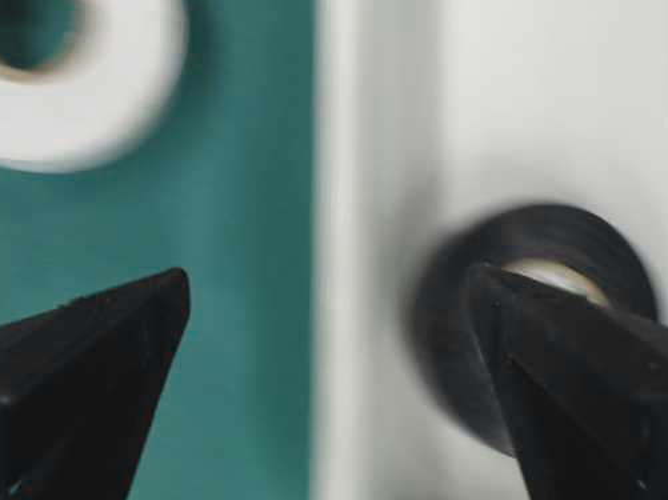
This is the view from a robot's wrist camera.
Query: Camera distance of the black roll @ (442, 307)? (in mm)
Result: approx. 238 mm
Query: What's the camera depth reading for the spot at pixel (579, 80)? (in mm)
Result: approx. 264 mm
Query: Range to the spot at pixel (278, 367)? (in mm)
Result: approx. 242 mm
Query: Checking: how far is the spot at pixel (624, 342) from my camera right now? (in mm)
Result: approx. 105 mm
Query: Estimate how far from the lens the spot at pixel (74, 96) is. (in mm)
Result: approx. 222 mm
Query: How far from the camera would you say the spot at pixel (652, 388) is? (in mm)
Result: approx. 90 mm
